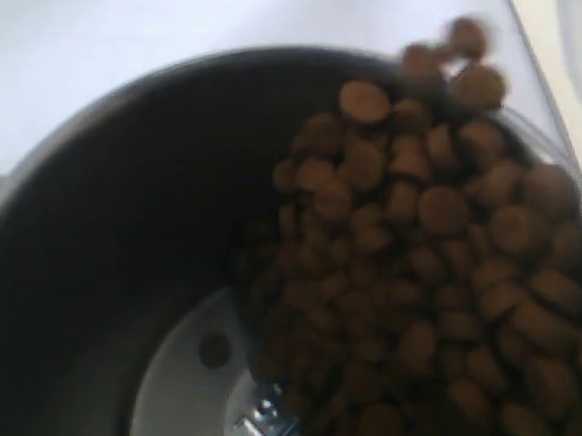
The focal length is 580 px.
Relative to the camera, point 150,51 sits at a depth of 37 centimeters.
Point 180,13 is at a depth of 37 centimeters.
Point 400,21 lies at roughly 39 centimeters from the camera.
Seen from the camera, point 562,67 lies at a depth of 41 centimeters.
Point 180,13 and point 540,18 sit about 25 centimeters from each other.
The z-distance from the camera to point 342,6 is 38 centimeters.
